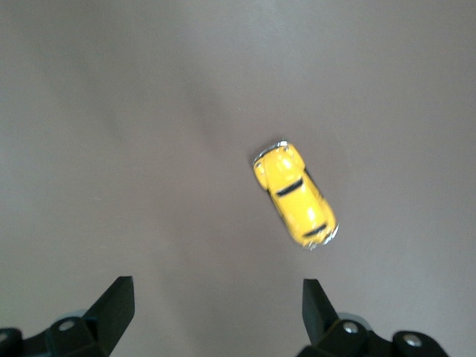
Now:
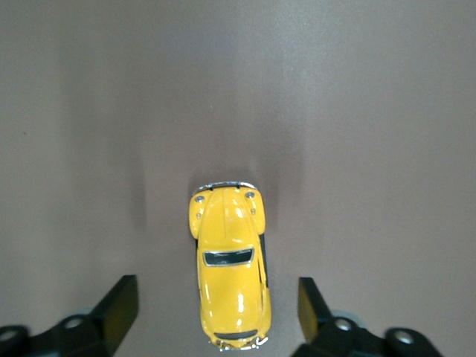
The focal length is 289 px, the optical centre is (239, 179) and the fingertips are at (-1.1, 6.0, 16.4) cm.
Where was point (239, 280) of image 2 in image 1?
[302, 199]
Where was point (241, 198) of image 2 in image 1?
[282, 153]
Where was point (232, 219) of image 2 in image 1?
[282, 167]
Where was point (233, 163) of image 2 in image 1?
[268, 135]
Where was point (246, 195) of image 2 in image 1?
[284, 149]
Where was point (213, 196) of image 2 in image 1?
[265, 160]
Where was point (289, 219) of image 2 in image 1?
[317, 152]
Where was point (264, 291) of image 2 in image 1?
[321, 200]
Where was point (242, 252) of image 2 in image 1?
[297, 182]
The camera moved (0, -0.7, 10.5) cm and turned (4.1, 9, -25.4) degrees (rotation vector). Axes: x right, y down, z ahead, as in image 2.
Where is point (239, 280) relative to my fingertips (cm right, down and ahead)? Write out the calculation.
Same point in image 1: (302, 199)
Lens distortion: small
With the camera's turn undone = (302, 199) rotated by (-4.1, -9, 25.4) degrees = (239, 234)
Shift in y = 234 − 280 = -46 px
Pixels from centre = 234 − 179 = 55 px
Depth = (focal length × move down − pixels from centre × move ahead) ÷ shift = (289 × (-0.7) − 55 × 10.5) ÷ (-46) = (-202.3 − 577.5) ÷ (-46) = -779.8 ÷ (-46) = 17.0 cm
Right of the camera = (x − centre x) × depth ÷ focal length = (239 − 239) × 17.0 ÷ 289 = 0.0 cm
Down from the camera = (y − centre y) × depth ÷ focal length = (280 − 179) × 17.0 ÷ 289 = 5.9 cm
Offset = (right, down, depth) − fingertips = (0.0, 5.9, 17.0) − (-1.1, 6.0, 16.4) = (1.1, -0.1, 0.6) cm
If I closed now, would that point be between the fingertips? maybe
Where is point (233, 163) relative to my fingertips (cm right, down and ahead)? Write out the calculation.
Same point in image 1: (268, 135)
Lens distortion: small
With the camera's turn undone = (268, 135) rotated by (-4.1, -9, 25.4) degrees = (235, 162)
Shift in x = 235 − 233 = 2 px, too small to triangulate
Depth ≈ 18.7 cm
Right of the camera = (x − centre x) × depth ÷ focal length = (233 − 239) × 18.7 ÷ 289 = -0.4 cm
Down from the camera = (y − centre y) × depth ÷ focal length = (163 − 179) × 18.7 ÷ 289 = -1.0 cm
Offset = (right, down, depth) − fingertips = (-0.4, -1.0, 18.7) − (-1.1, 6.0, 16.4) = (0.7, -7.0, 2.3) cm
If I closed now, would that point be between the fingertips? no
